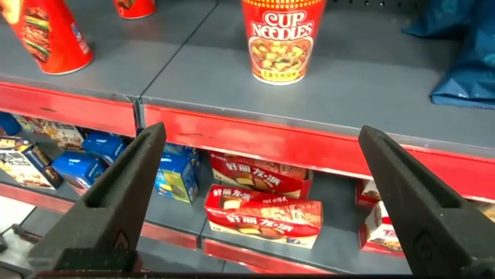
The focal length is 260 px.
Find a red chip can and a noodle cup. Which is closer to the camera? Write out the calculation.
Red chip can: at (40, 18), depth ≈ 27.7 cm
Noodle cup: at (281, 20), depth ≈ 24.4 cm
Compare the depths: 24.4 < 27.7
Answer: noodle cup
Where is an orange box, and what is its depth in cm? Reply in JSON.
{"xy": [379, 240], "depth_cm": 52.7}
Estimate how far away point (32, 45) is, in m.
0.296
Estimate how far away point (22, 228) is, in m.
1.009
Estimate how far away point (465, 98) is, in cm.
26.9
